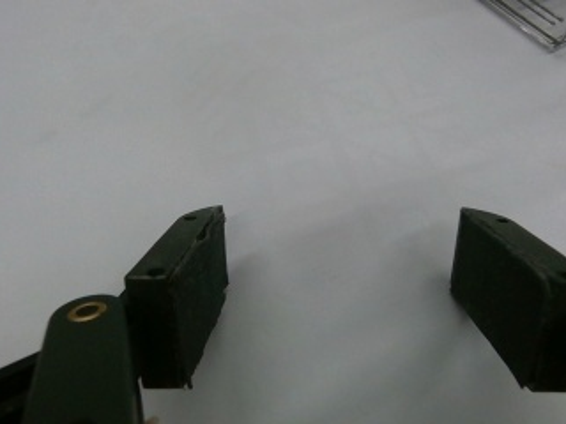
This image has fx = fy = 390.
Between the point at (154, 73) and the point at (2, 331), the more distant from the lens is the point at (154, 73).
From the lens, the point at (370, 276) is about 11.1 centimetres away.
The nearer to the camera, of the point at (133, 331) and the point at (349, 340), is the point at (133, 331).
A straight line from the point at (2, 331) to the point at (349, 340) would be 9.6 centimetres long.
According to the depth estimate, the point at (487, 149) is 13.2 centimetres from the camera.
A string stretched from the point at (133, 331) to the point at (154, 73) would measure 12.3 centimetres.
